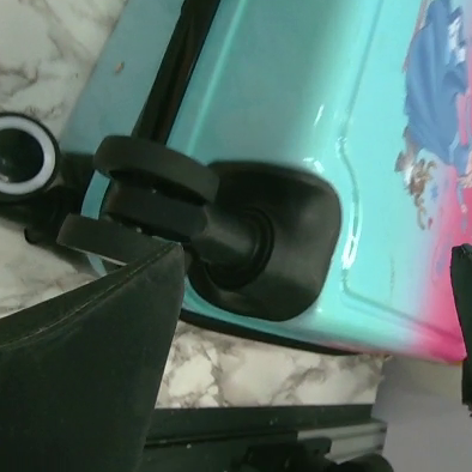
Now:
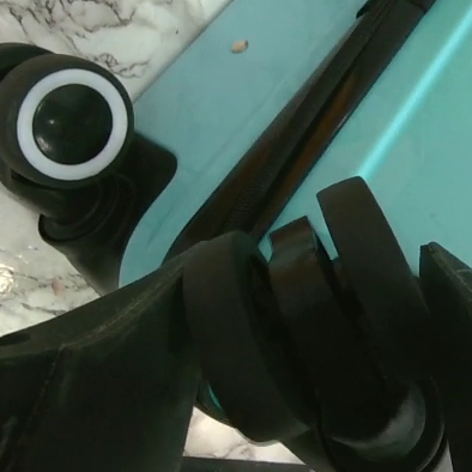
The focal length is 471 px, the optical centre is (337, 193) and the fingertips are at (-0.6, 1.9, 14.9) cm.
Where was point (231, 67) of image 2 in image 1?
[117, 83]
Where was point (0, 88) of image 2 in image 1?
out of view
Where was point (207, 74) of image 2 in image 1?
[104, 95]
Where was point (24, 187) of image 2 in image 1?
[0, 209]
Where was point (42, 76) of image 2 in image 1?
out of view
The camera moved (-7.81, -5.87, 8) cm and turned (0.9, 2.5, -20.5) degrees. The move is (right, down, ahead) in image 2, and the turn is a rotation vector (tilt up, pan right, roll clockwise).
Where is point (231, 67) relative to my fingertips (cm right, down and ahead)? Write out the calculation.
In image 1: (117, 83)
Lens distortion: small
With the camera's turn undone = (117, 83) rotated by (-0.9, -2.5, 20.5) degrees = (145, 14)
Parallax in x = 145 - 231 = -86 px
Pixels from centre = 145 - 337 = -192 px
Depth = (focal length * move right - pixels from centre * move ahead) / parallax = (471 * (-7.81) - (-192) * 8) / (-86) = (-3678.51 - (-1536)) / (-86) = -2142.51 / (-86) = 24.9 cm
Right of the camera = (x - centre x) * depth / focal length = (231 - 337) * 24.9 / 471 = -5.6 cm
Down from the camera = (y - centre y) * depth / focal length = (67 - 193) * 24.9 / 471 = -6.7 cm
From the fingertips = (right, down, depth) - fingertips = (-5.6, -6.7, 24.9) - (-0.6, 1.9, 14.9) = (-5.0, -8.6, 10.0) cm
Is that point where the fingertips would close? no
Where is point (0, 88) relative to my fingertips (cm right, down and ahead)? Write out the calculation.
In image 1: out of view, so can't triangulate
Depth by eye ~ 17.1 cm
Right of the camera ~ -12.4 cm
Down from the camera ~ -3.9 cm
From the fingertips = (right, down, depth) - fingertips = (-12.4, -3.9, 17.1) - (-0.6, 1.9, 14.9) = (-11.8, -5.8, 2.2) cm
Is that point where the fingertips would close? no
